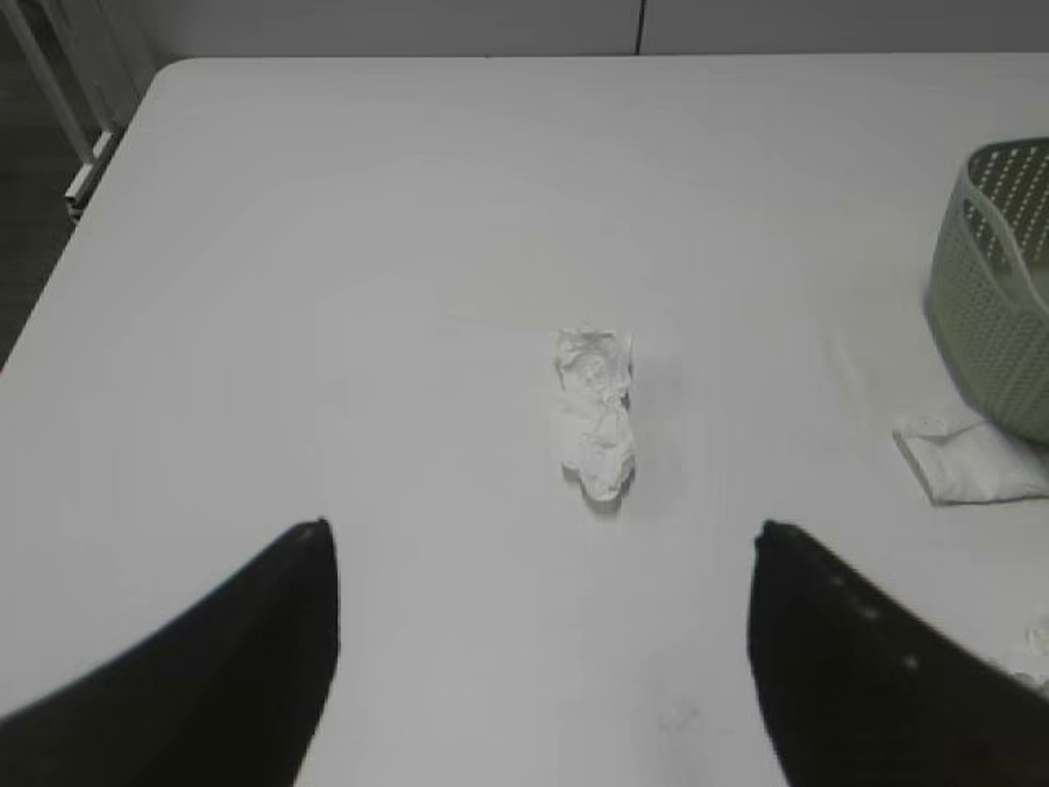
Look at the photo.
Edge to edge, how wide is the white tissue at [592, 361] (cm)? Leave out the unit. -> 3.5
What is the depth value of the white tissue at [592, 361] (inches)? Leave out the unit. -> 16.4
